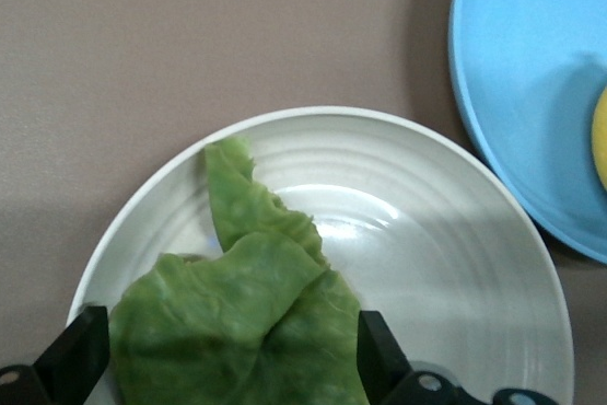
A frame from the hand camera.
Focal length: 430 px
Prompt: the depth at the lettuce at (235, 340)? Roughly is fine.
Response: The distance from the camera to the lettuce at (235, 340) is 16 cm.

